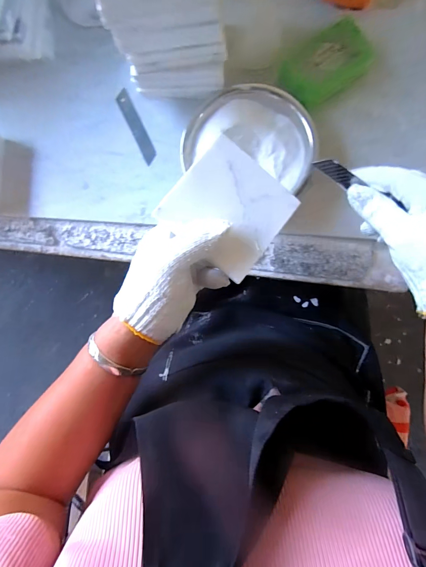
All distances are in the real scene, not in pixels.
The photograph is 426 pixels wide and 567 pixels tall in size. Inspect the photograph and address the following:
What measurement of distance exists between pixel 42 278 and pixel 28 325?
0.675 ft

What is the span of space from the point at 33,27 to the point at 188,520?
0.510 metres

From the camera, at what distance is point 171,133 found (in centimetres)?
39.4

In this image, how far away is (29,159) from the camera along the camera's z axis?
0.395 meters

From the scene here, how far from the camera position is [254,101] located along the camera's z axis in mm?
358

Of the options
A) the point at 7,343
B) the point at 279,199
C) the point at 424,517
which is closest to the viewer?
the point at 424,517

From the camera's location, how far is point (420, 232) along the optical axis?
261 mm

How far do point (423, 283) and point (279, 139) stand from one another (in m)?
0.219

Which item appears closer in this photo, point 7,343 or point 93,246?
point 93,246

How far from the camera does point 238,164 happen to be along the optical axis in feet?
0.933

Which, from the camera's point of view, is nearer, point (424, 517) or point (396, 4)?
point (424, 517)

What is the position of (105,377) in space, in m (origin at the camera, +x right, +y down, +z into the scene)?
(-0.095, 0.083, 0.272)

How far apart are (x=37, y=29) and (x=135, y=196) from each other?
22.7cm

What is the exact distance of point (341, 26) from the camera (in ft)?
1.160

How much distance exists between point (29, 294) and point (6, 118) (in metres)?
1.023

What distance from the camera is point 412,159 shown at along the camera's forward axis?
1.240ft

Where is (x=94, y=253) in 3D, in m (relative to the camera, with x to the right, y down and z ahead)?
(-0.159, -0.040, 0.411)

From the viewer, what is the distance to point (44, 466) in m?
0.255

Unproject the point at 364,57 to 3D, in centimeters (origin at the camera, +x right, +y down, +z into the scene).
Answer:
(17.8, -26.6, 36.1)

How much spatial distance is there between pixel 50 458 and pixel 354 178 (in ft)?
1.211

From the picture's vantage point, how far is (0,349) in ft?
4.078

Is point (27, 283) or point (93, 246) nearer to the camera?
point (93, 246)

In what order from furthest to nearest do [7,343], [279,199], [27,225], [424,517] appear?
[7,343] → [27,225] → [279,199] → [424,517]
